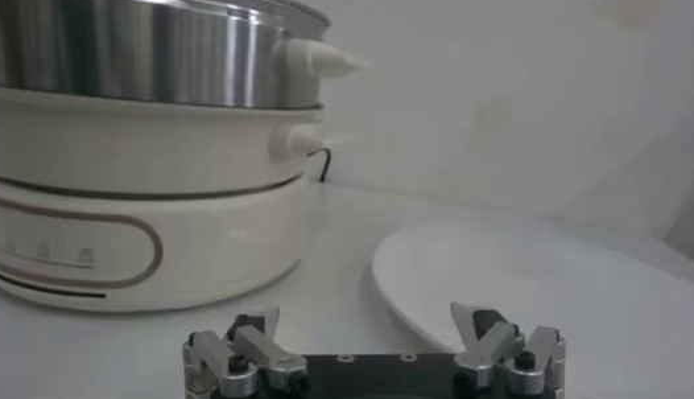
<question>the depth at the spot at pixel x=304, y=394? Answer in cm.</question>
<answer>14 cm</answer>
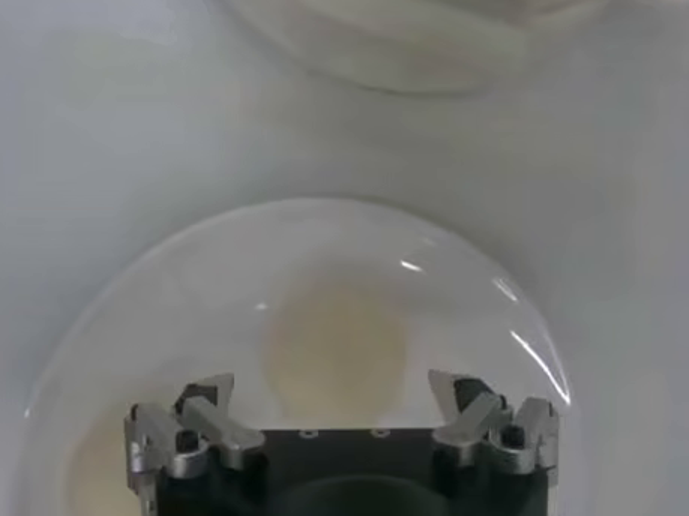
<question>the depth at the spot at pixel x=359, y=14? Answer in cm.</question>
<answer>29 cm</answer>
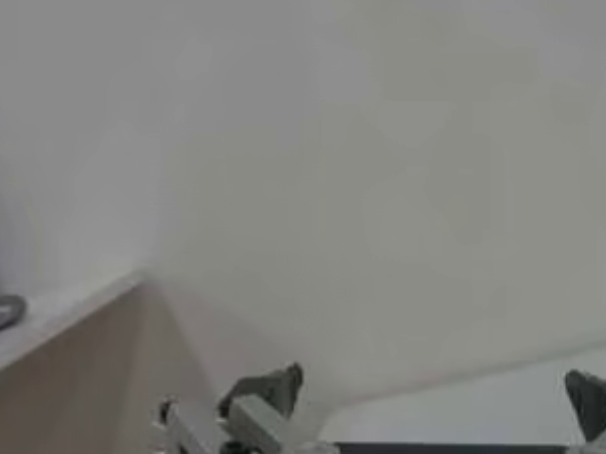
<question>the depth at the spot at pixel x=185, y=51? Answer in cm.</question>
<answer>70 cm</answer>
